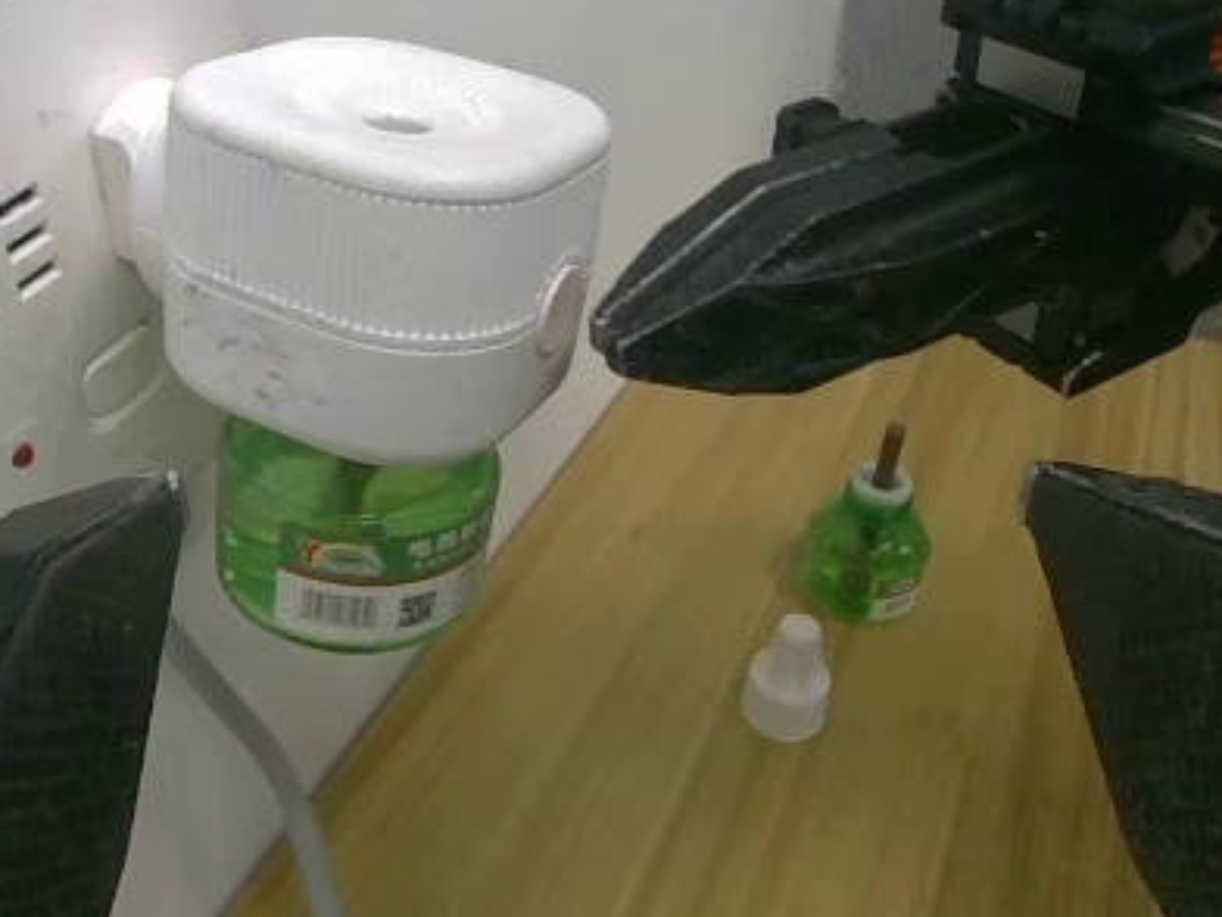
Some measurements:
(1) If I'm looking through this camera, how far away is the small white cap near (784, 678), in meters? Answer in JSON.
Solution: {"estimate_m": 0.371}
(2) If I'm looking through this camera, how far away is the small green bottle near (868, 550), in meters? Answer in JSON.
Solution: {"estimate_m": 0.410}
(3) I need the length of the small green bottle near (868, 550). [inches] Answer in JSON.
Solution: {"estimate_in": 2.8}
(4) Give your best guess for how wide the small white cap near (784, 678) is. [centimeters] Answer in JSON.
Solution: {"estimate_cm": 2.4}
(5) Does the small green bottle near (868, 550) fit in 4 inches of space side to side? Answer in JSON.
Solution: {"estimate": true}
